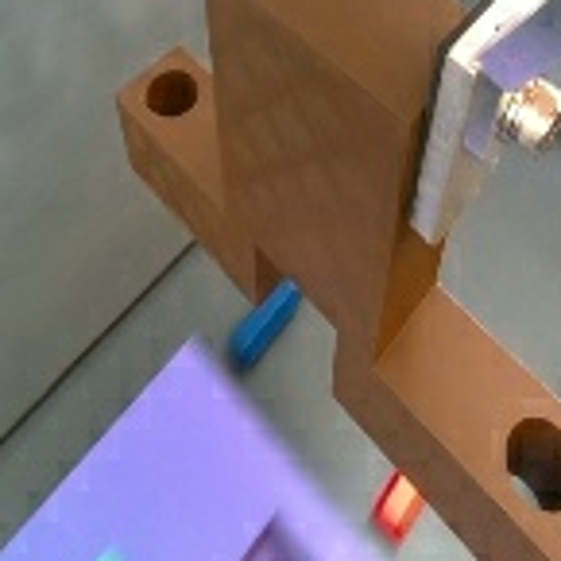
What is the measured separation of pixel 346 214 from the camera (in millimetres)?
149

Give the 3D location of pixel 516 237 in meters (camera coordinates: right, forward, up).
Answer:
(0.195, 0.494, 0.027)

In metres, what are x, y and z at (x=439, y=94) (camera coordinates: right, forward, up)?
(0.031, 0.116, 0.027)

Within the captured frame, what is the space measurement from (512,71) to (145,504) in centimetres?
30.1

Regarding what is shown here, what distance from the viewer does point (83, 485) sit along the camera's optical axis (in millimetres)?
356

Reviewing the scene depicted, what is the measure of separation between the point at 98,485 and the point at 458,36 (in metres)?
0.307

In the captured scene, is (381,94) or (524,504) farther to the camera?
(524,504)

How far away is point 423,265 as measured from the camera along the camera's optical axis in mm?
173

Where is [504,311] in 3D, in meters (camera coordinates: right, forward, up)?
(0.173, 0.465, -0.017)

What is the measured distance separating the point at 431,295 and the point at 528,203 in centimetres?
36.0

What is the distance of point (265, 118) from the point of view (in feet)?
0.513

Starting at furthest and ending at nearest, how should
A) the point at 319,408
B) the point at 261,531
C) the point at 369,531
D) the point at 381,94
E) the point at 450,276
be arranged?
1. the point at 450,276
2. the point at 319,408
3. the point at 369,531
4. the point at 261,531
5. the point at 381,94

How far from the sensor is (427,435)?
0.568ft

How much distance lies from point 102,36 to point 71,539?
9.95 inches

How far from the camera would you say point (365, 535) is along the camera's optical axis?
39.6 centimetres

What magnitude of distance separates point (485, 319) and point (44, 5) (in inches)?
14.18

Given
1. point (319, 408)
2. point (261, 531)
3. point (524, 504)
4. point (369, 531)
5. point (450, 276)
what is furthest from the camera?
point (450, 276)

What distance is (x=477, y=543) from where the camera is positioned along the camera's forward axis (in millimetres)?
182

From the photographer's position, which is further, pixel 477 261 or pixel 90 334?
pixel 477 261

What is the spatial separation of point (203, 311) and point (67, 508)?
0.503 feet

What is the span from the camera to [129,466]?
1.185 ft

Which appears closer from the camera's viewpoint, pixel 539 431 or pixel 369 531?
pixel 539 431

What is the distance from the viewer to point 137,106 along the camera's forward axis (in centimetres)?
23.1
